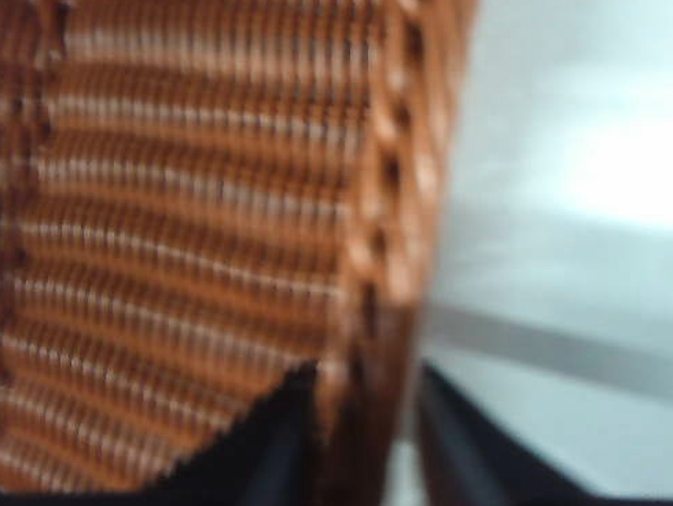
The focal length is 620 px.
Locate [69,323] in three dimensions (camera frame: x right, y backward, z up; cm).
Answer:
(-9.2, -21.9, -2.4)

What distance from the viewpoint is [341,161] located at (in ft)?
0.562

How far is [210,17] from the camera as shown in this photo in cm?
18.9

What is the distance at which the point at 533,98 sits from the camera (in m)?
0.162

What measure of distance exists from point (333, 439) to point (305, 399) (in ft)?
0.037

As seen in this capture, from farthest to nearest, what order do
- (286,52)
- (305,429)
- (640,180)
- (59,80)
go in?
(59,80)
(286,52)
(640,180)
(305,429)

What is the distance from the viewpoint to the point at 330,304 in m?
0.171

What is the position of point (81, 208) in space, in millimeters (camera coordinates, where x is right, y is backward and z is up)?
(-87, -217, 15)

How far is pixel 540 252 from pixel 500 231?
0.039ft

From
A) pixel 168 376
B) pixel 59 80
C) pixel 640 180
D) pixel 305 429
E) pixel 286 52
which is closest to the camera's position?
pixel 305 429

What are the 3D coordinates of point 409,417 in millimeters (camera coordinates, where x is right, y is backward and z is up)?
(16, -130, -35)

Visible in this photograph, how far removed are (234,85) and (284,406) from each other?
0.369 ft

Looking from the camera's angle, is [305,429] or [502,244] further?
[502,244]

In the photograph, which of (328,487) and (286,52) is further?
(286,52)

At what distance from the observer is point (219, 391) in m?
0.190

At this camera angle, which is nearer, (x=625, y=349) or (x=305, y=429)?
(x=305, y=429)

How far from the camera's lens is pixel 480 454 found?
0.090 metres

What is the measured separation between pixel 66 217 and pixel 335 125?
107 millimetres

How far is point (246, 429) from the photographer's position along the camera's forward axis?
0.099 m

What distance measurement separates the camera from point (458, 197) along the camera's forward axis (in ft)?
0.564

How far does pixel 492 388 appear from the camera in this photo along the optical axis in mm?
166

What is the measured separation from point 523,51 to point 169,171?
0.111m

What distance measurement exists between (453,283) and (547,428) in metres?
0.045
